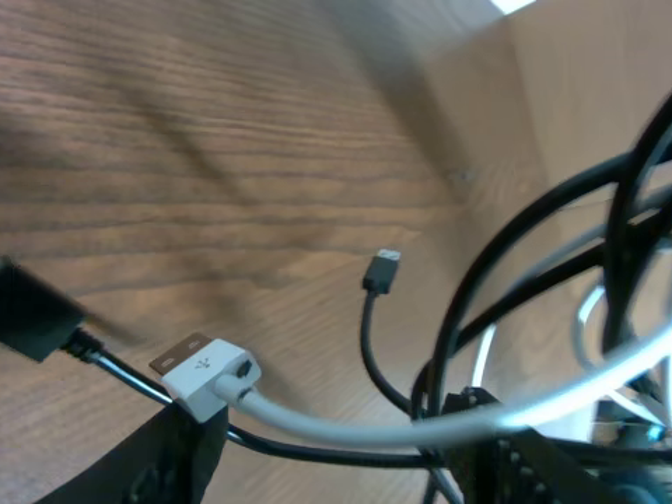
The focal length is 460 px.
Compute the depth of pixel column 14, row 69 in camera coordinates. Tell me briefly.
0.160 metres or so.

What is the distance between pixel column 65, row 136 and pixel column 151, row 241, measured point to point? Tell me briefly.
Estimated: 0.051 metres.

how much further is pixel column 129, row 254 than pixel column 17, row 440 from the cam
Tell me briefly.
Around 0.042 metres, I think.

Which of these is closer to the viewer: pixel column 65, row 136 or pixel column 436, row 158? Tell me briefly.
I'd say pixel column 65, row 136.

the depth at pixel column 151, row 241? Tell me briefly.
Close to 0.191 metres.

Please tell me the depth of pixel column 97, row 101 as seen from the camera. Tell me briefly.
Pixel column 97, row 101 sits about 0.183 metres away.

